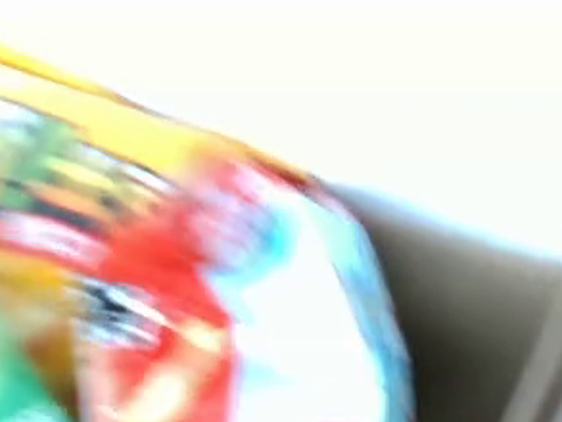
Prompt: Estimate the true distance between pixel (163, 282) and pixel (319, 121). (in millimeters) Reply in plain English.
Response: My estimate is 143 mm.

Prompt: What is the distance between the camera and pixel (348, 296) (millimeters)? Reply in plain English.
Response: 376 mm.

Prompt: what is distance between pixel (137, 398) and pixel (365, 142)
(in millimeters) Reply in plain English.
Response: approx 177 mm

